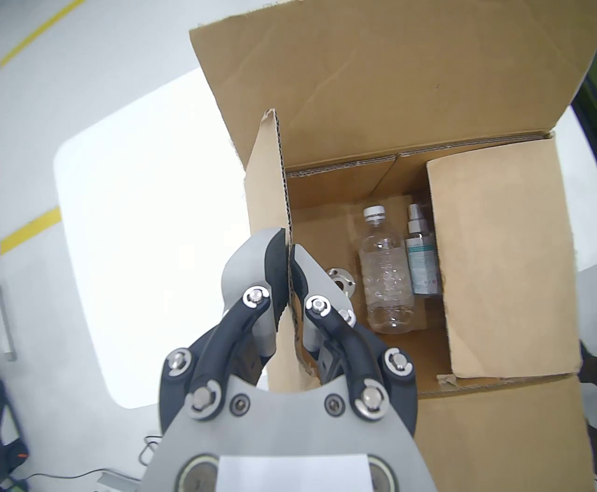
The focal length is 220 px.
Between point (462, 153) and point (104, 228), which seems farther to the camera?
point (104, 228)

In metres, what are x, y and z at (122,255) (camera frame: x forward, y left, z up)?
(0.409, 0.315, -0.015)

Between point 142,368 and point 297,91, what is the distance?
46.5cm

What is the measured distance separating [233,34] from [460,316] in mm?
290

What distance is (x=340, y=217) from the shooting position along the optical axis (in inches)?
12.95

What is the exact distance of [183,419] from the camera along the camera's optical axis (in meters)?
0.056

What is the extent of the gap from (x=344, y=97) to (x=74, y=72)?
77.6 centimetres

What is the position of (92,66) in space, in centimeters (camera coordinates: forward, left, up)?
(50.2, 49.5, 45.3)

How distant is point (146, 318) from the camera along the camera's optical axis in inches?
14.75

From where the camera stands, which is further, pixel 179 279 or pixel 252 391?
pixel 179 279

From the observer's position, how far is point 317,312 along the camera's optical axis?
89mm

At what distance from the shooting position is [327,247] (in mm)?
330

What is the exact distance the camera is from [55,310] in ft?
1.398

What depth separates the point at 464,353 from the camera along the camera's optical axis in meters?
0.199

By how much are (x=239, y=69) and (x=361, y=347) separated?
0.185m

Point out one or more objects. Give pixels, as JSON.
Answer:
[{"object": "small spray bottle", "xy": [419, 261]}, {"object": "clear plastic bottle", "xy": [384, 280]}]

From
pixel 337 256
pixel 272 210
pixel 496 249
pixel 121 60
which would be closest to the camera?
pixel 272 210

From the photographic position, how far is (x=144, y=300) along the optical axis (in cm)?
38.1
